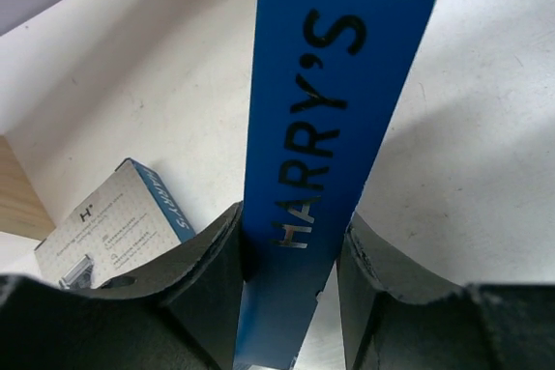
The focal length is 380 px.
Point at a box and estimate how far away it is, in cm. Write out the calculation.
Pixel: (130, 221)
Endpoints: (41, 273), (169, 192)
Apparent size = sqrt((169 - 41)^2 + (273 - 192)^2) = 151 px
Actual size ≈ 11.5 cm
Distance = focal length * actual size / apparent size = 380 * 11.5 / 151 = 28.9 cm
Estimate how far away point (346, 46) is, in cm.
7.9
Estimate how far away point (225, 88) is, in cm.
35.7
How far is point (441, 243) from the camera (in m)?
0.234
